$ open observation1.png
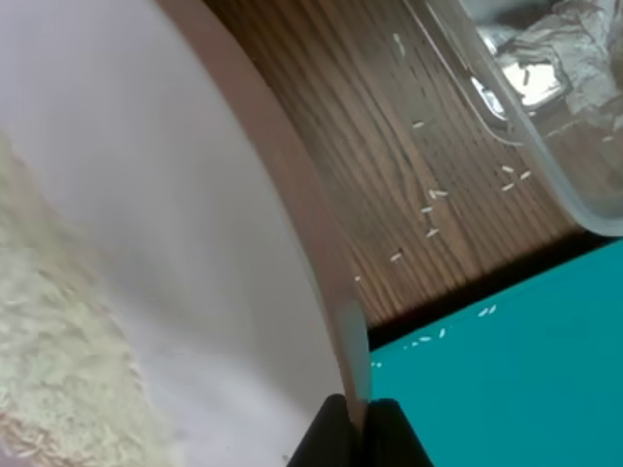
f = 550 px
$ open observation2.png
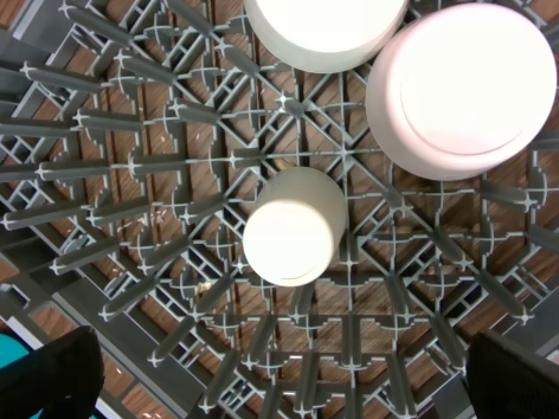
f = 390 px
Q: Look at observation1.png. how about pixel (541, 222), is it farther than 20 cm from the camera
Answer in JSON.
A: {"answer": true}
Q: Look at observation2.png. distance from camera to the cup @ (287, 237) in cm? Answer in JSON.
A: {"answer_cm": 23.6}
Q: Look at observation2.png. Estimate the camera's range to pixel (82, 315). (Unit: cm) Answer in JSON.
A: {"answer_cm": 34.3}
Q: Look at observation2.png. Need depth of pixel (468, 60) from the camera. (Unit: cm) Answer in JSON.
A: {"answer_cm": 22.1}
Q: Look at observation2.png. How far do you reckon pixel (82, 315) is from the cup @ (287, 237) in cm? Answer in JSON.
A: {"answer_cm": 22.4}
